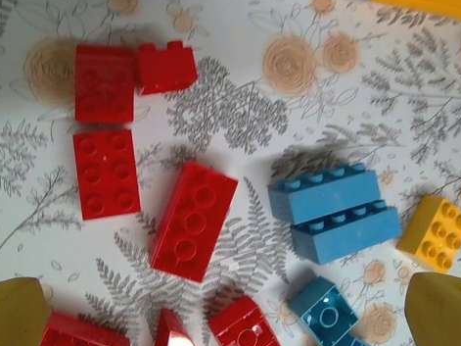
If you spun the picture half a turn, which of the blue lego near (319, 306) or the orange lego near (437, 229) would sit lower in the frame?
the orange lego

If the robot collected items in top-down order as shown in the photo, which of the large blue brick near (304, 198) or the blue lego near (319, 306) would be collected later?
the blue lego

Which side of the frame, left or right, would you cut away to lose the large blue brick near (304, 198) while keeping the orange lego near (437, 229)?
left

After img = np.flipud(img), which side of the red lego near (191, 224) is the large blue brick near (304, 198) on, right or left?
right

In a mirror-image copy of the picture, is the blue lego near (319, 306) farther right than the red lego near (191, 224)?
no

